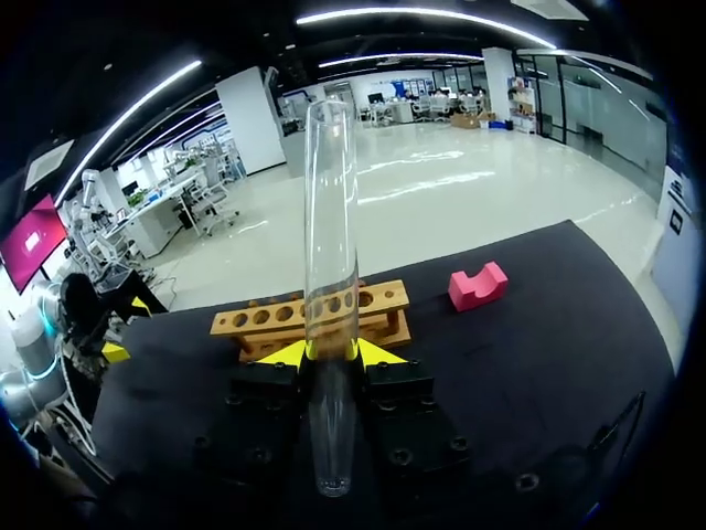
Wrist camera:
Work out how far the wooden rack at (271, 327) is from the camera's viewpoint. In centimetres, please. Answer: Approx. 23.9 cm.
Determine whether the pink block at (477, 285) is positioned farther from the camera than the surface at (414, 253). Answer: Nope.
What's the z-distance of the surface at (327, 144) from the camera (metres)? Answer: Approx. 0.093 m.
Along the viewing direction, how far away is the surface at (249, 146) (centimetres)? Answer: Approx. 438.9 cm.
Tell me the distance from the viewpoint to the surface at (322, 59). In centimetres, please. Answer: Approx. 436.1 cm.
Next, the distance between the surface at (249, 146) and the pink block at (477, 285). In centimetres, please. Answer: Approx. 522.5 cm.
